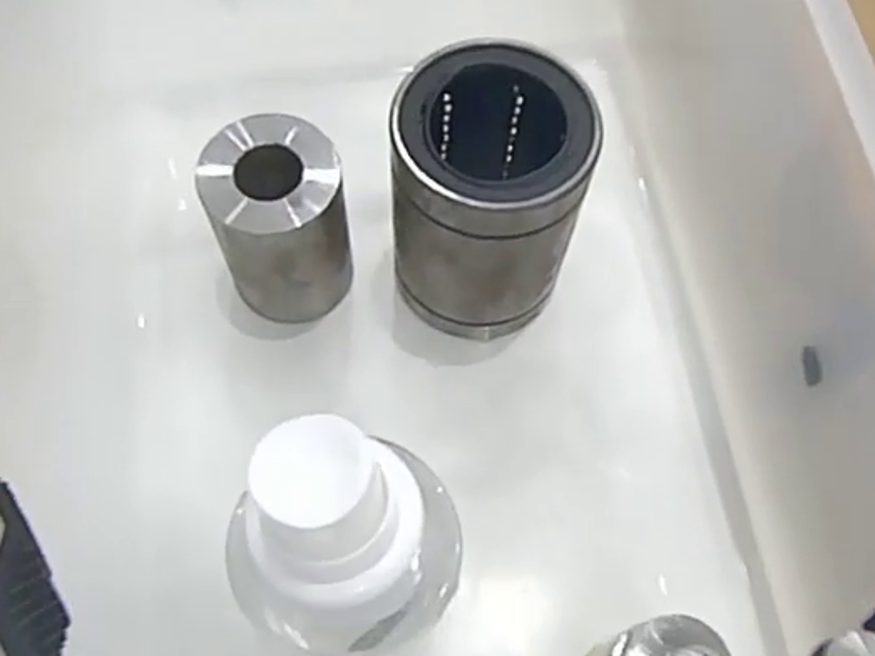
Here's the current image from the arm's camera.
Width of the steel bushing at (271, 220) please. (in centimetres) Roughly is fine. 3
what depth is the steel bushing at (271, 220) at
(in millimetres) 203
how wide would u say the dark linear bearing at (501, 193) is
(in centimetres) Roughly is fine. 5
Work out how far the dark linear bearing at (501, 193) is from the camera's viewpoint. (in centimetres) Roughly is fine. 18
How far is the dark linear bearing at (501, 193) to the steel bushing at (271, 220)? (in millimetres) 60
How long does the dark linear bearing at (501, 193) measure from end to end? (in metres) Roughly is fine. 0.08
